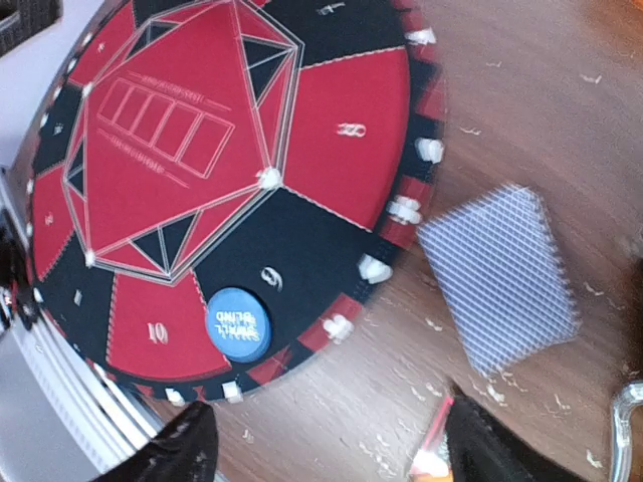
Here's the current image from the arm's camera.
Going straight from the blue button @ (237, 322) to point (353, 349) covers 7.9 cm.
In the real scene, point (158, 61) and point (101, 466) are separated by 42.7 cm, point to point.
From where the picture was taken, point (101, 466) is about 25.5 cm away.
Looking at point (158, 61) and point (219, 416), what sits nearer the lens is point (219, 416).
